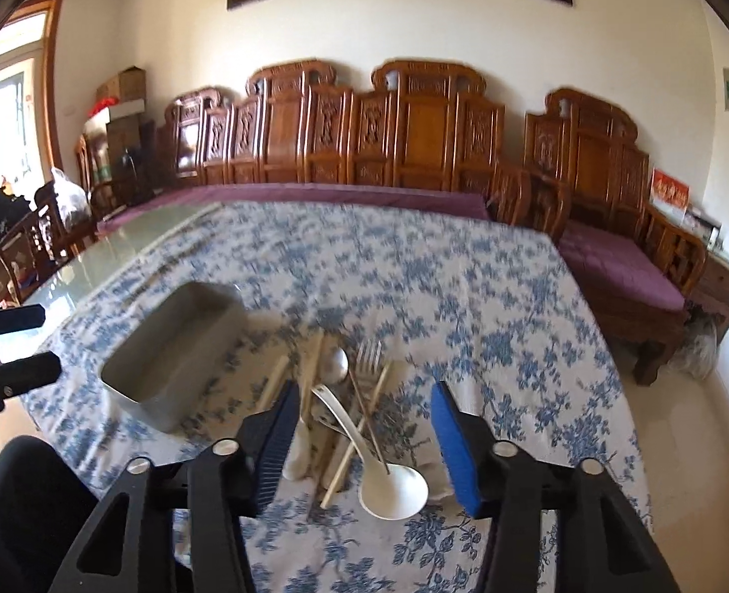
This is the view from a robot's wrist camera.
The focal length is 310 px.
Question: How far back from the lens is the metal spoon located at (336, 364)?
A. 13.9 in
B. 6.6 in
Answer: A.

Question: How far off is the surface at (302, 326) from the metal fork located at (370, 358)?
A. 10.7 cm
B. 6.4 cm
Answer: A.

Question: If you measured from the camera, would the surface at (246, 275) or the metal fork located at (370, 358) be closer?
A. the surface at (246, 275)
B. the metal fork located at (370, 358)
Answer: B.

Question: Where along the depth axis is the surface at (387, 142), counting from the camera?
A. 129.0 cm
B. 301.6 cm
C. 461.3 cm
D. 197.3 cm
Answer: A.

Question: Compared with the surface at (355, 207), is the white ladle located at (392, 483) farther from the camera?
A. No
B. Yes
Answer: A.

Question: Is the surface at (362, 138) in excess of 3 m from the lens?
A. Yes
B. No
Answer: B.

